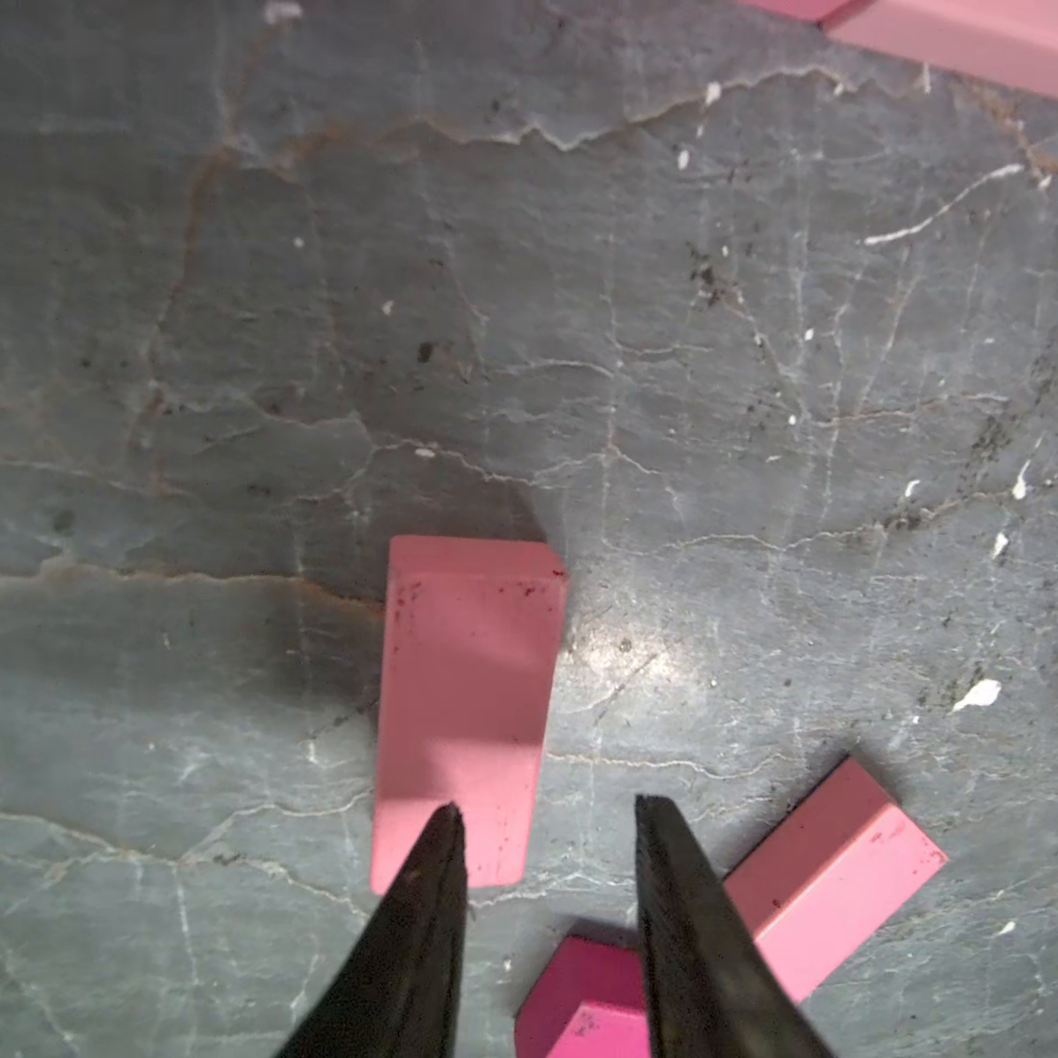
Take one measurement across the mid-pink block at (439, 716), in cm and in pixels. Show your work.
Actual size ≈ 2.6 cm
Edges: (379, 713), (545, 723)
Size in pixels = sqrt((545 - 379)^2 + (723 - 713)^2) = 166 px
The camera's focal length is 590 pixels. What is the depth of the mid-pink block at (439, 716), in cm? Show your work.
Distance = focal length * actual size / size in pixels = 590 * 2.6 / 166 = 9.2 cm
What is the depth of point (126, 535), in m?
0.09
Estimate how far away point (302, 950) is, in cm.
12.7
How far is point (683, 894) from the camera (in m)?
0.07
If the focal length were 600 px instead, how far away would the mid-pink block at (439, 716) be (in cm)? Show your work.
Distance = focal length * actual size / size in pixels = 600 * 2.6 / 166 = 9.4 cm
